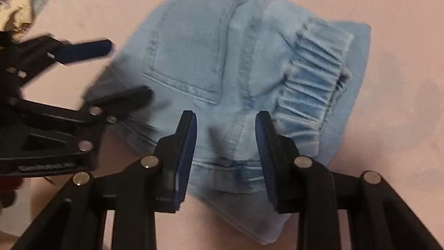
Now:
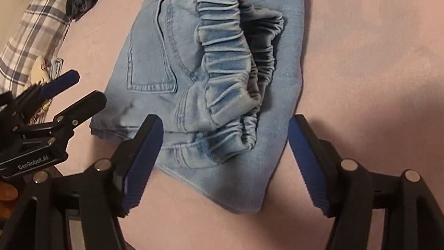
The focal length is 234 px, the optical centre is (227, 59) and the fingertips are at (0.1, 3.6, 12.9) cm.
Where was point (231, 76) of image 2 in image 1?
[306, 121]
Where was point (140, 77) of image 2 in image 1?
[165, 67]
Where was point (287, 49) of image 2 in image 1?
[343, 108]
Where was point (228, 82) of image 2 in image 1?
[303, 125]
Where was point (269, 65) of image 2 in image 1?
[325, 120]
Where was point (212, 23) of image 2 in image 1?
[311, 65]
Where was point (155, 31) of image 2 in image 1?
[216, 32]
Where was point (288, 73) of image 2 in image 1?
[338, 130]
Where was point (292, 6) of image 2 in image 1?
[358, 71]
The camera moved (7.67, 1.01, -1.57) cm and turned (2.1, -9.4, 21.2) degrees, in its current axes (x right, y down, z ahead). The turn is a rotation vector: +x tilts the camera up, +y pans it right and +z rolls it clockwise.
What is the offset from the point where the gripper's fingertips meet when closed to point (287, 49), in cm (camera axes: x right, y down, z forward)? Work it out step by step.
Same point in image 1: (343, 108)
Lens distortion: too large to triangulate
Depth ≈ 15.1 cm
Right of the camera = (x - centre x) · depth / focal length = (287 - 227) · 15.1 / 234 = 3.9 cm
Down from the camera = (y - centre y) · depth / focal length = (49 - 59) · 15.1 / 234 = -0.6 cm
From the fingertips = (right, down, depth) - fingertips = (3.9, -0.6, 15.1) - (0.1, 3.6, 12.9) = (3.8, -4.2, 2.2) cm
Between the fingers? no
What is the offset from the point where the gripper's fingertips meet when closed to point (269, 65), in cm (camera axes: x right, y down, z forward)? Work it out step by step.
Same point in image 1: (325, 120)
Lens distortion: too large to triangulate
Depth ≈ 15.0 cm
Right of the camera = (x - centre x) · depth / focal length = (269 - 227) · 15.0 / 234 = 2.7 cm
Down from the camera = (y - centre y) · depth / focal length = (65 - 59) · 15.0 / 234 = 0.4 cm
From the fingertips = (right, down, depth) - fingertips = (2.7, 0.4, 15.0) - (0.1, 3.6, 12.9) = (2.6, -3.2, 2.1) cm
Between the fingers? no
